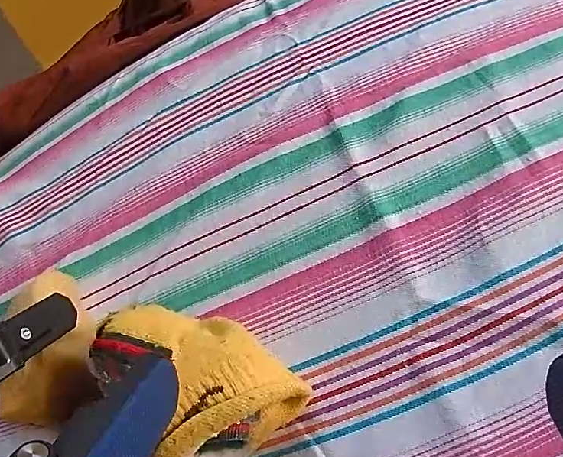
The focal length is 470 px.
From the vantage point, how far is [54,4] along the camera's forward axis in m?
0.708

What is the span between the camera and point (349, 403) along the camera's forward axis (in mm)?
166

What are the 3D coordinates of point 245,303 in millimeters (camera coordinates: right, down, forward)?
(-16, 33, 203)

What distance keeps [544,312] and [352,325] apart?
7.4 cm

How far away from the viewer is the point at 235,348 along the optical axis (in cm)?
16.2

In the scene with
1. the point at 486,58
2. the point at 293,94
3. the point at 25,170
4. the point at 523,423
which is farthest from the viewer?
the point at 25,170

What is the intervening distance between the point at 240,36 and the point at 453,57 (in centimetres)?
14.4

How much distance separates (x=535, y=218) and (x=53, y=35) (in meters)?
0.866

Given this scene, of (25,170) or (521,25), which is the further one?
(25,170)

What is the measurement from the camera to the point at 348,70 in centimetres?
24.3

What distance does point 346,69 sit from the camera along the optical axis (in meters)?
0.244

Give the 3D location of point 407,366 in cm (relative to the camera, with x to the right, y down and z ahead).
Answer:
(4.5, 5.1, 16.3)

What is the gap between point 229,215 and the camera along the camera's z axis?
22.7 cm

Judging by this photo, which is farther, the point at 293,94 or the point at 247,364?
the point at 293,94

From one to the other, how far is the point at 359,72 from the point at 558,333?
0.540 feet

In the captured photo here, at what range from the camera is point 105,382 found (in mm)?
152

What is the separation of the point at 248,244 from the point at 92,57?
24.5cm

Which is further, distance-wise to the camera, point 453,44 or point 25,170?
point 25,170

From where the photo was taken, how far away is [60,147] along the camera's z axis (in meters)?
0.318

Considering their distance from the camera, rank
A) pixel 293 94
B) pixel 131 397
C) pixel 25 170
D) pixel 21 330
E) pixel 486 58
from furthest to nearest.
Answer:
1. pixel 25 170
2. pixel 293 94
3. pixel 486 58
4. pixel 21 330
5. pixel 131 397

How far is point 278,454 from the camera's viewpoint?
16.6 centimetres

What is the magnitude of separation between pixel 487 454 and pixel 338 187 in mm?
130

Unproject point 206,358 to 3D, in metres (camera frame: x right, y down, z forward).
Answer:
(-0.027, 0.044, 0.155)
